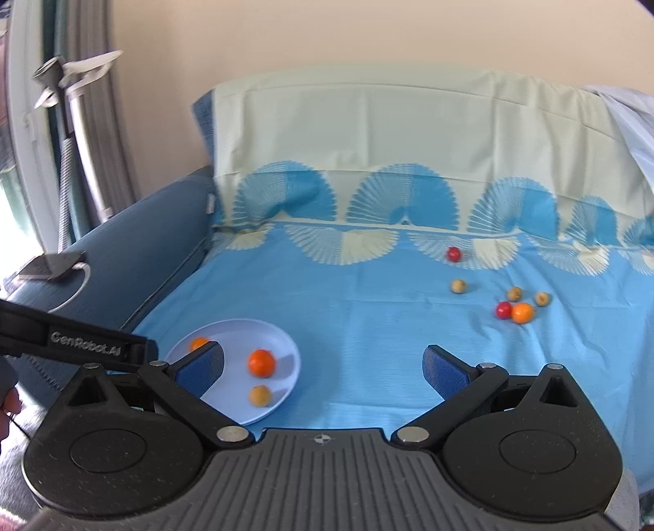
With x counting up from the image's left edge, would assigning the orange fruit seen at (262, 364)'s x to the small fruit seen at (523, 312) by mistake give an x that is too small or too large?
Too small.
To pan the camera from the small fruit seen at (523, 312) toward the orange fruit seen at (262, 364), which way should it turn, right or left?
Left.
